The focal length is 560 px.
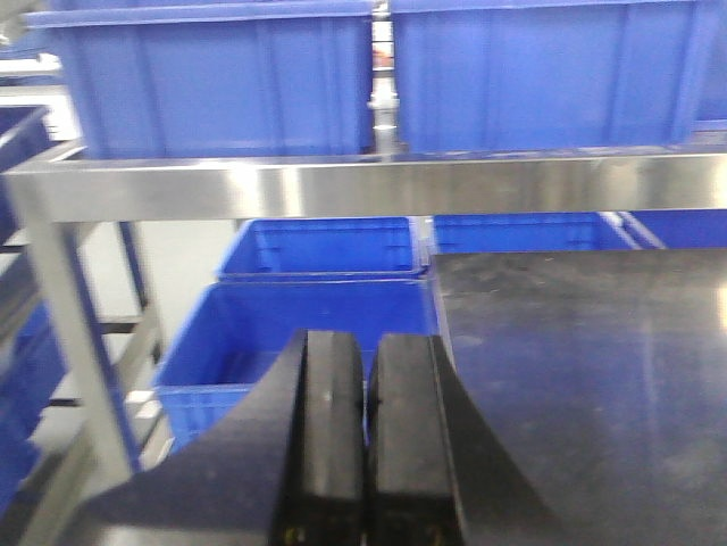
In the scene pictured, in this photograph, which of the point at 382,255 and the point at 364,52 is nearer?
the point at 364,52

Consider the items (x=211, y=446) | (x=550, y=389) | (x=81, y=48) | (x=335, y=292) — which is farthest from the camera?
(x=335, y=292)

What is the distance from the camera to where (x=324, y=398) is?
9.9cm

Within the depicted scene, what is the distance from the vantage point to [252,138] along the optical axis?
2.082ft

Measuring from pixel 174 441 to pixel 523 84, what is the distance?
76.9 cm

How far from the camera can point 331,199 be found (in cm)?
60.8

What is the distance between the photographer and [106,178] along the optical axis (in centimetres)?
60.6

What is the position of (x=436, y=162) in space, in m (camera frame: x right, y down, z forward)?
(0.090, -0.090, 0.584)

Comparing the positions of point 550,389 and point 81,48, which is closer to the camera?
point 550,389

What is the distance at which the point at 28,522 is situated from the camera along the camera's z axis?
1097mm

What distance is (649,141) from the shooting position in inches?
24.84

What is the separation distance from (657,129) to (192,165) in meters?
0.513

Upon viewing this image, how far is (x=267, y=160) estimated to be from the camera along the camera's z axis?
0.617m

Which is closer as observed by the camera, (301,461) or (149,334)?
(301,461)

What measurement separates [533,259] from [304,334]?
20.44 inches

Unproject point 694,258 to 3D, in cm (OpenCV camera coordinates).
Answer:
(35.2, 1.0, 57.8)

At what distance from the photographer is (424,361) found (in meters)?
0.107

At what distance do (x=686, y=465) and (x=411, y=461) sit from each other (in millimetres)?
338

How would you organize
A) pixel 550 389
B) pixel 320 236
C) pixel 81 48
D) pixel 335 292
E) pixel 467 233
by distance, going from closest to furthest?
pixel 550 389 → pixel 81 48 → pixel 335 292 → pixel 467 233 → pixel 320 236

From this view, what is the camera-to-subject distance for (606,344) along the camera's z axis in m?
0.453

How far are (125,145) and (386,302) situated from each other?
2.041ft

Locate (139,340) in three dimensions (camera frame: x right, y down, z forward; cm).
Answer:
(-54.4, 23.7, 145.1)

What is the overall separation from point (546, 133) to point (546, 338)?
0.270 meters
